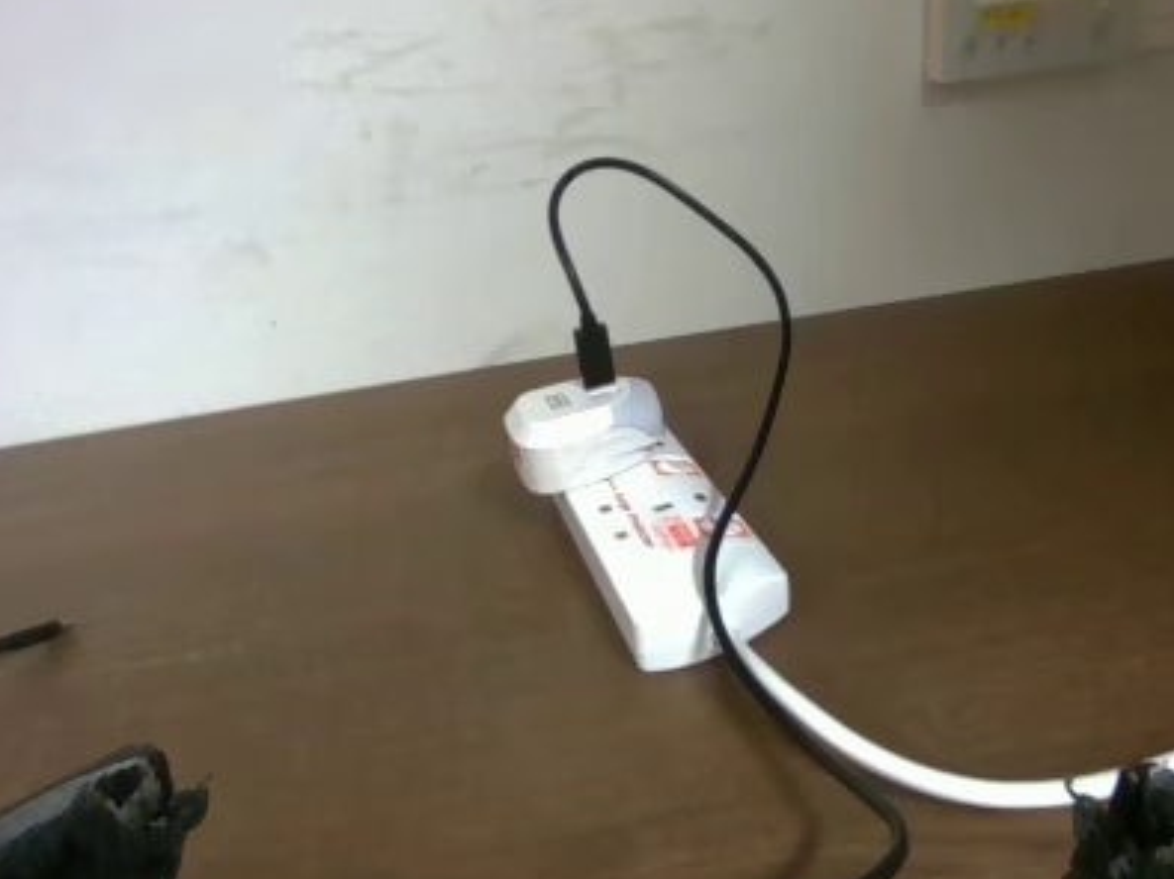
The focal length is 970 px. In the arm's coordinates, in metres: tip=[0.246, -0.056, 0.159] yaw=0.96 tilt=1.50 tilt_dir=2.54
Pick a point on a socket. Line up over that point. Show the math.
Socket: pixel (652, 527)
Spot straight below the gripper: below the image
Error right in the image ≈ -0.015 m
Error up in the image ≈ 0.273 m
Image right, in the arm's axes = (cos(yaw), sin(yaw)) = (cos(0.96), sin(0.96)) = (0.574, 0.819)
Image up, in the arm's axes = (-sin(yaw), cos(yaw)) = (-0.819, 0.574)
Move = error right × image right + error up × image up = -0.015 × (0.574, 0.819) + 0.273 × (-0.819, 0.574) = (-0.232, 0.144) m
Target = tip + move = (0.246, -0.056) + (-0.232, 0.144) = (0.014, 0.088) m
Distance to move = √((-0.232)² + 0.144²) = 0.273 m
Lined up already (within 0.02 m)? 0.273 ≥ 0.02, so no
